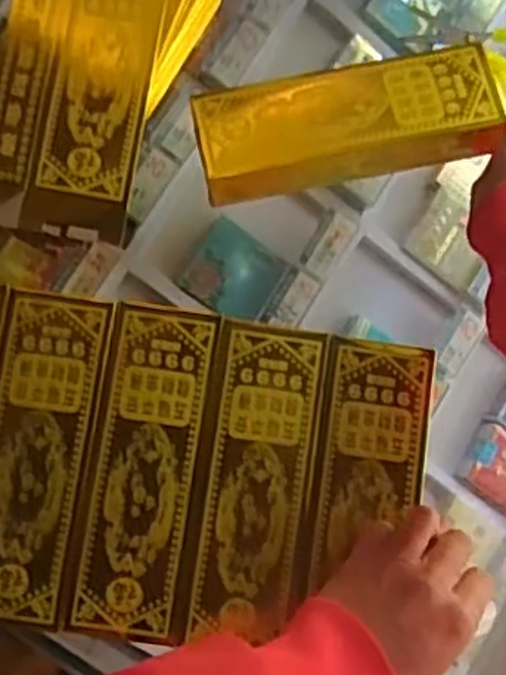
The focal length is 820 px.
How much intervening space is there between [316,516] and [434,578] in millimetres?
85

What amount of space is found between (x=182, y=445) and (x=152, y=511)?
0.139 ft

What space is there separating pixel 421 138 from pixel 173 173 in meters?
0.189

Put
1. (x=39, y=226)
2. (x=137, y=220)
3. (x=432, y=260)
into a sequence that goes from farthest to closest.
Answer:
(x=432, y=260) → (x=137, y=220) → (x=39, y=226)

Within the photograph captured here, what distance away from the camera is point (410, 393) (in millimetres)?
491

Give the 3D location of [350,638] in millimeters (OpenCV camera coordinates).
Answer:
(47, 144, 384)

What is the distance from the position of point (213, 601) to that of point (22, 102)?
33.5cm

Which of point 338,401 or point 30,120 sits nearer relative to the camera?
point 338,401

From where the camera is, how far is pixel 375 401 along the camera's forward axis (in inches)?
19.31

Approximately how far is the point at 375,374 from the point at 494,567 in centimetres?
28.4

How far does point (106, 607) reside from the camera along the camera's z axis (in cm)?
46.1

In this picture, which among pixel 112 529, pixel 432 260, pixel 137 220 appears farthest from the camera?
pixel 432 260

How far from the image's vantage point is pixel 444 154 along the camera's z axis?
55.1cm

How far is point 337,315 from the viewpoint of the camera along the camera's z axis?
0.679 metres

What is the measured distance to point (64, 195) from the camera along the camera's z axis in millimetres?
529

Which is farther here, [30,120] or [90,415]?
[30,120]

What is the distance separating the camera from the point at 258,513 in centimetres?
47.5

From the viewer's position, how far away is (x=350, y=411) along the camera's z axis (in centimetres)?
48.9

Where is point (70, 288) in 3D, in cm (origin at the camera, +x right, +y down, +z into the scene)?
(-13.2, -3.4, 60.1)

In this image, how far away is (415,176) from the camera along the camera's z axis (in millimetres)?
698

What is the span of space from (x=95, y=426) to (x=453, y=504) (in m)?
0.332

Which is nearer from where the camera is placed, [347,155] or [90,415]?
[90,415]

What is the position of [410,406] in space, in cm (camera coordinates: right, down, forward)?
(9.4, 4.2, 48.9)
